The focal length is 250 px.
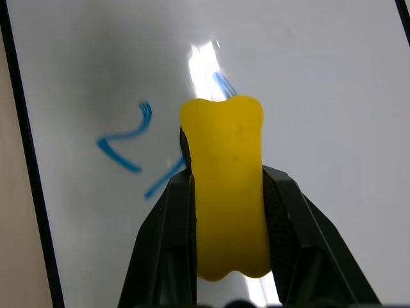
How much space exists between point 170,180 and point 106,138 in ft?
0.174

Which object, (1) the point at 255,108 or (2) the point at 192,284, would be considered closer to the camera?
(2) the point at 192,284

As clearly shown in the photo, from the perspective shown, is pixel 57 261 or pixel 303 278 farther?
pixel 57 261

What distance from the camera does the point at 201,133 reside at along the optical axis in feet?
0.292

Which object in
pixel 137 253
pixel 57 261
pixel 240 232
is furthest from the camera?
pixel 57 261

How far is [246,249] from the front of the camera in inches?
3.18

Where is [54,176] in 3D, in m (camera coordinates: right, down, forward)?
(-0.069, 0.011, 0.117)

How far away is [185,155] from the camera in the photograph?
0.112 meters

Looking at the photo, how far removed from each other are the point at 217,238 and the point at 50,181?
0.085 metres

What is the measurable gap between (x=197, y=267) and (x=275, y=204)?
3.0 centimetres

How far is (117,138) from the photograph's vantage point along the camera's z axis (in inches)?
4.87

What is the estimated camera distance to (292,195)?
0.073 meters

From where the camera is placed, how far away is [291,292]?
0.221ft

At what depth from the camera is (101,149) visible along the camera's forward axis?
0.122 m

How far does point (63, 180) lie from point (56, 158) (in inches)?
0.44

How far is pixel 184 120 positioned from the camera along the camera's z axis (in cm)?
9.1

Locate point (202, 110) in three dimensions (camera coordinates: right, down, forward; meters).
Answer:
(0.000, -0.016, 0.092)
